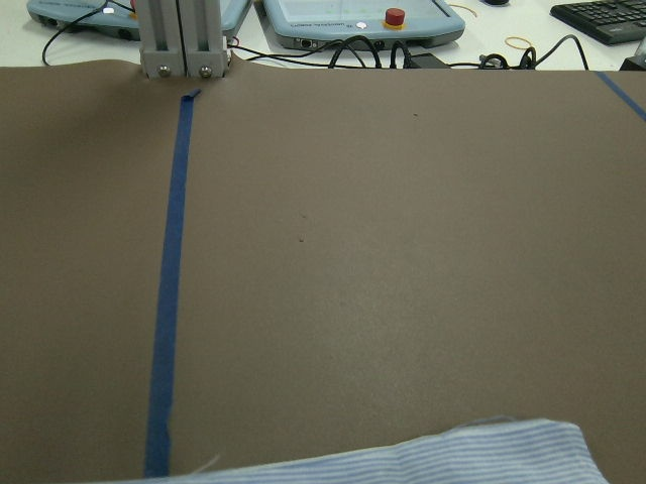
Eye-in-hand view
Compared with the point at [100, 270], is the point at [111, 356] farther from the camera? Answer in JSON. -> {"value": false}
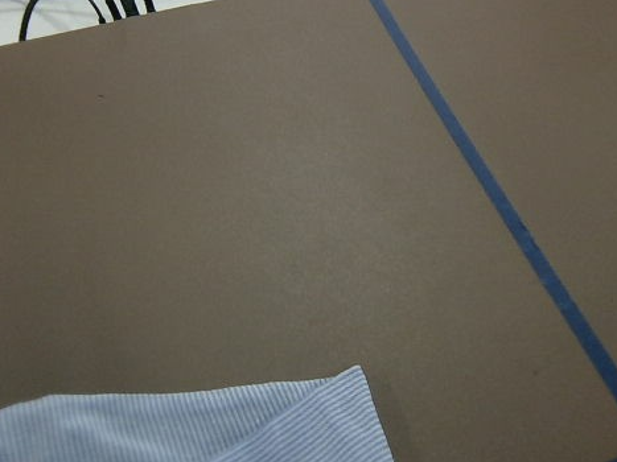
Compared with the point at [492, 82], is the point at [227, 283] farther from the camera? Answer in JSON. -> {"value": false}
